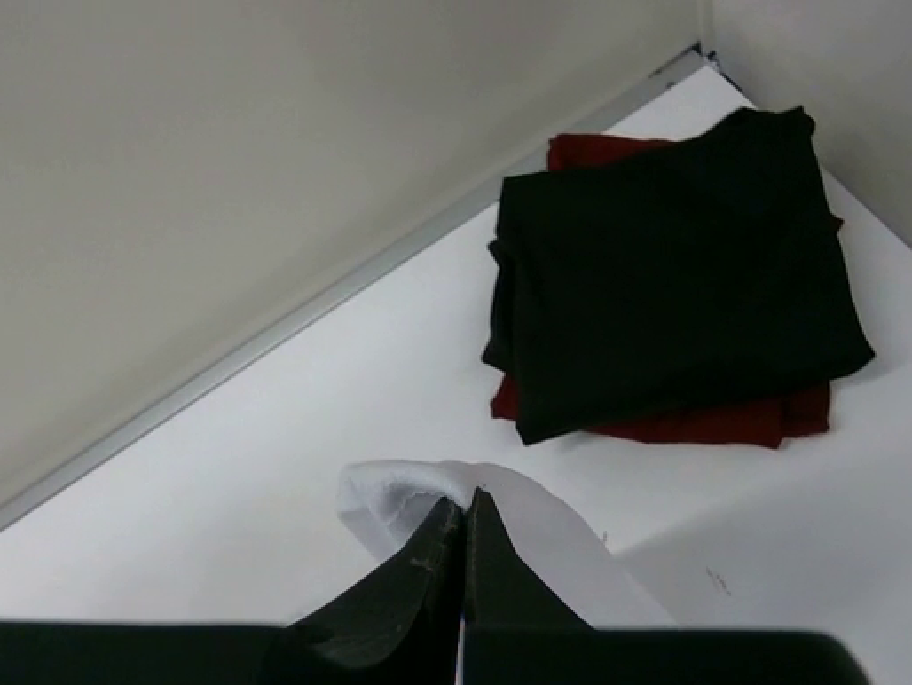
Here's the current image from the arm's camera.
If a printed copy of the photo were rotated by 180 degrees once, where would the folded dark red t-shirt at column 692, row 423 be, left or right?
Left
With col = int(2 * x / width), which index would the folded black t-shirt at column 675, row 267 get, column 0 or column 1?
Column 1
